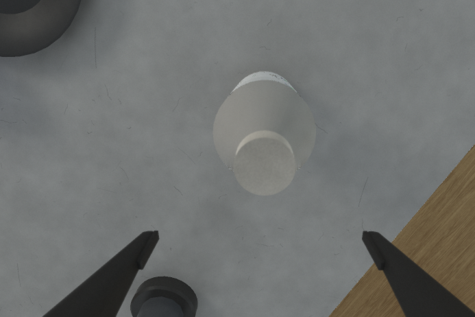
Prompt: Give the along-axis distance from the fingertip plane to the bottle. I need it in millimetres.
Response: Approximately 15mm

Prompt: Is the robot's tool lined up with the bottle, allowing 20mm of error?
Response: No

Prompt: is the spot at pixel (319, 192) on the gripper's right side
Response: Yes

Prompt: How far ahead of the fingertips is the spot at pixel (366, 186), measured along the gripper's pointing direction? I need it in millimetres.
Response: Approximately 201mm

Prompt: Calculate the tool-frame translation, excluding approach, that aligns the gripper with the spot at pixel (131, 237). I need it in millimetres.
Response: 168mm left / 151mm down

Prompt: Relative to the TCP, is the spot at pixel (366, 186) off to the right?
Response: Yes

